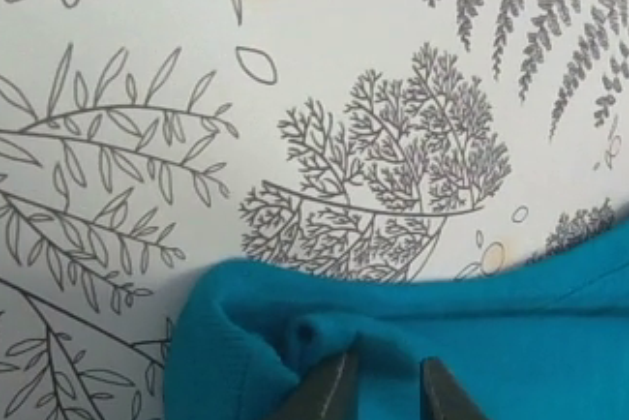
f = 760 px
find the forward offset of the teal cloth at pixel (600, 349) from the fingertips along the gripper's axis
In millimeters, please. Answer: 46 millimeters
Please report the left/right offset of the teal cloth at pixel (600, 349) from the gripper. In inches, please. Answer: right: 2.5 inches
